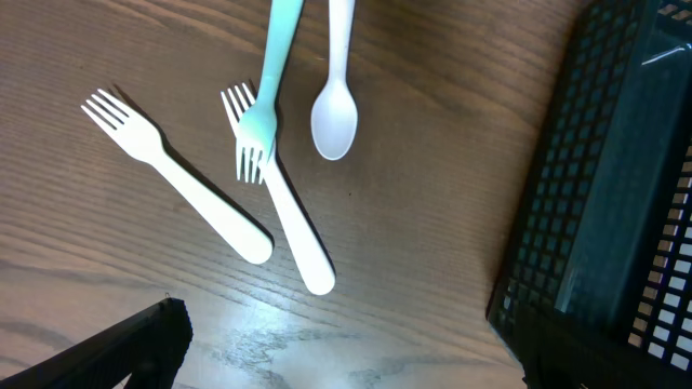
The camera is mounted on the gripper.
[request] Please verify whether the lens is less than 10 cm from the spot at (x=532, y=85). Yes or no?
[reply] no
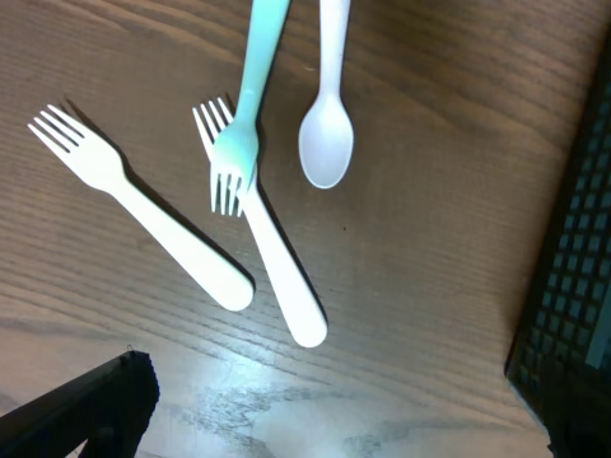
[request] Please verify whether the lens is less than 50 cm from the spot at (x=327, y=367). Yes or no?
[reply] yes
